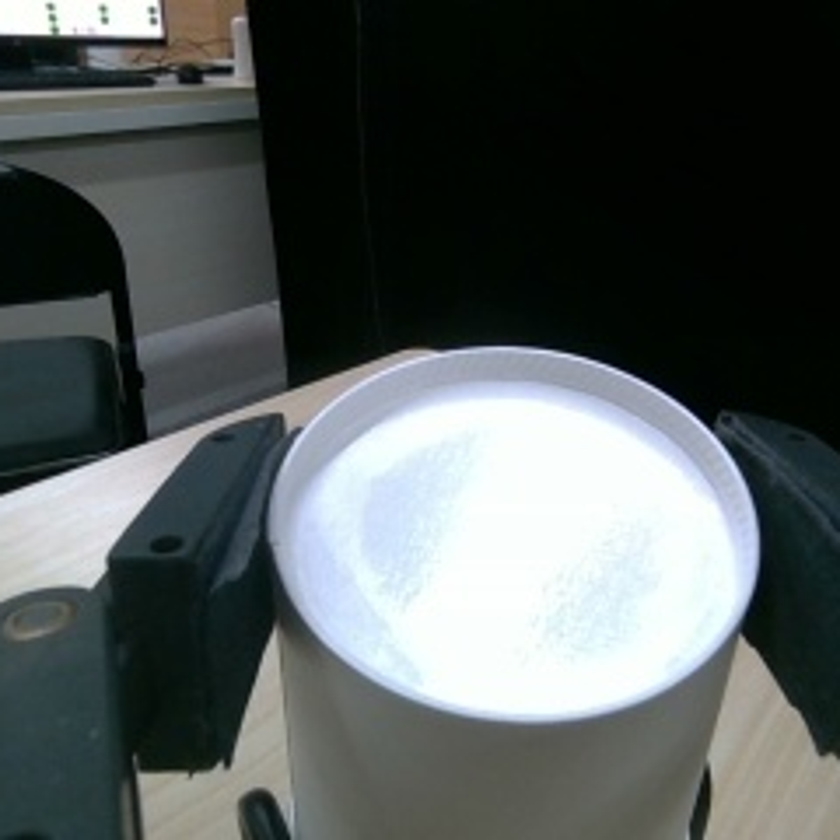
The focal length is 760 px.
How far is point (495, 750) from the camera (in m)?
0.069
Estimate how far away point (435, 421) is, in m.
0.099
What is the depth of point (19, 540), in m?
0.399
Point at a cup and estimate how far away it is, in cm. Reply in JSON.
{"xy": [512, 519], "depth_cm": 8.8}
